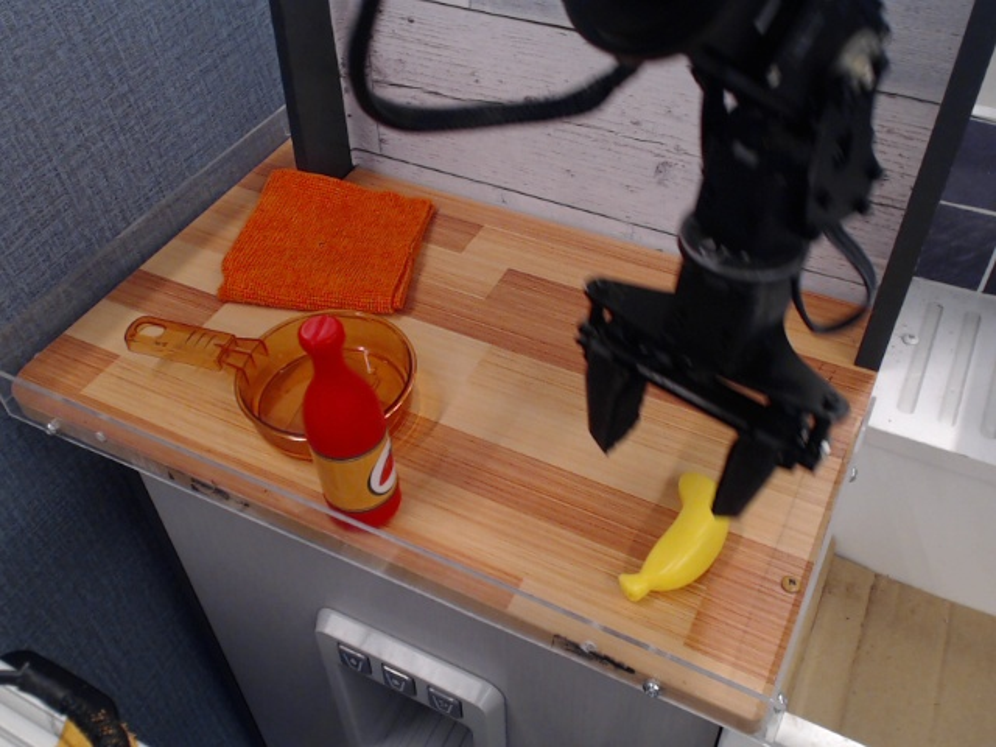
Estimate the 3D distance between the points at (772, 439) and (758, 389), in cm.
1.8
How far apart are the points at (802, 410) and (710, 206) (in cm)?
8.3
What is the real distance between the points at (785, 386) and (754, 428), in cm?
1.9
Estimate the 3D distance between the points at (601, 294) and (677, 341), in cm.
3.7
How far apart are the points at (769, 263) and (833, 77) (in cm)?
6.5
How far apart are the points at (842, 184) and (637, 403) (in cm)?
13.6
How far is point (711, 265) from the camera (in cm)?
29.6
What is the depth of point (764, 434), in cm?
32.6
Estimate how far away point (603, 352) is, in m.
0.354
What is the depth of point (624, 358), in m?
0.354
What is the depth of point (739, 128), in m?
0.289
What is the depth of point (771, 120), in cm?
29.5
